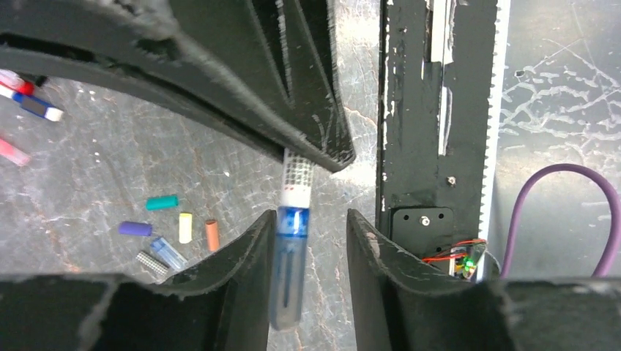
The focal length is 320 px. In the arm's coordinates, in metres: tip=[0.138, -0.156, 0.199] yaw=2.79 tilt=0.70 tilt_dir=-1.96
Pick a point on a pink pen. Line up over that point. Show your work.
Pink pen: at (12, 153)
Going straight down, the gripper lands at: (311, 215)
Offset right in the image ≈ -0.288 m
Offset up in the image ≈ 0.017 m
Image right, in the arm's axes = (cos(yaw), sin(yaw)) = (cos(2.79), sin(2.79)) = (-0.939, 0.344)
Image up, in the arm's axes = (-sin(yaw), cos(yaw)) = (-0.344, -0.939)
Move = offset right * image right + offset up * image up = -0.288 * (-0.939, 0.344) + 0.017 * (-0.344, -0.939) = (0.265, -0.115) m
Goal = tip + move = (0.138, -0.156) + (0.265, -0.115) = (0.403, -0.271) m
Distance to move = sqrt(0.265^2 + (-0.115)^2) = 0.289 m
Lined up to begin with (within 0.02 m)? 0.289 >= 0.02, so no
